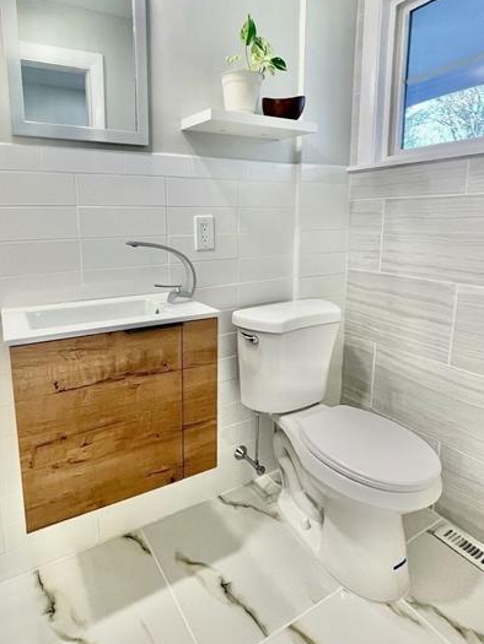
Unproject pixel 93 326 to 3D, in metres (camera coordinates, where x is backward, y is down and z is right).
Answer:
(-0.90, 0.01, -0.35)

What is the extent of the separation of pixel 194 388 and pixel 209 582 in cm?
68

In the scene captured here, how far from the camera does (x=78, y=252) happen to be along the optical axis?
1.15 metres

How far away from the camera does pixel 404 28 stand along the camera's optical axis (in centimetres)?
149

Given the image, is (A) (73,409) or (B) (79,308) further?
(B) (79,308)

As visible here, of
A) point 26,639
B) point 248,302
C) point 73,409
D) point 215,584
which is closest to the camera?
point 73,409

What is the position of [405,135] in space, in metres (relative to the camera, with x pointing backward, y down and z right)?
(-1.60, -0.76, 0.66)

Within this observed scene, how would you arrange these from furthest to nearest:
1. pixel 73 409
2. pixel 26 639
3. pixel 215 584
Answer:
pixel 215 584 → pixel 26 639 → pixel 73 409

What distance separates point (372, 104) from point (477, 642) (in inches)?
69.8

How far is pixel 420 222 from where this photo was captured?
152cm

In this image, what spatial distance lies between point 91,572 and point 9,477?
1.36 feet

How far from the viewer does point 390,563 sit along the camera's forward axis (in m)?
1.31

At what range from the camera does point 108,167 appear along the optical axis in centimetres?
115

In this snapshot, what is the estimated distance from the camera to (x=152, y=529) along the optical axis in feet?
4.94

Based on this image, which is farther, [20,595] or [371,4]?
[371,4]

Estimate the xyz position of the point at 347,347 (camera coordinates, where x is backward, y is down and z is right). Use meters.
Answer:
(-1.88, 0.11, 0.47)

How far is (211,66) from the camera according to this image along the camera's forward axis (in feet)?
4.19

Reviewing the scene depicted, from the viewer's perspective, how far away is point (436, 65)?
4.78 feet

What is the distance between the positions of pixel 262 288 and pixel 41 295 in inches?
32.7

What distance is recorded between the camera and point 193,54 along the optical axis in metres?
1.23

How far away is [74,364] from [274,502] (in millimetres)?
1118

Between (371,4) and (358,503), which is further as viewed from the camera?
(371,4)

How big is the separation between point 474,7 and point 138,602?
7.27 feet
